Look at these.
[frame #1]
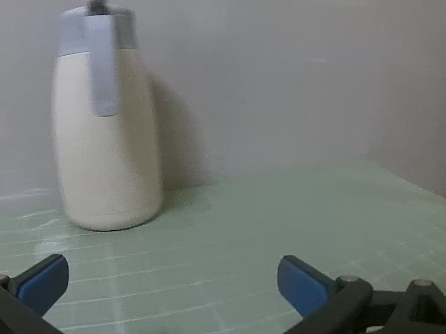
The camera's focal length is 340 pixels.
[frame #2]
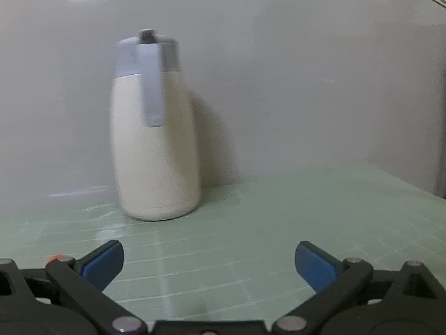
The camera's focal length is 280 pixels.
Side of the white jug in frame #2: left.
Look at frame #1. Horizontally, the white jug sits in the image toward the left.
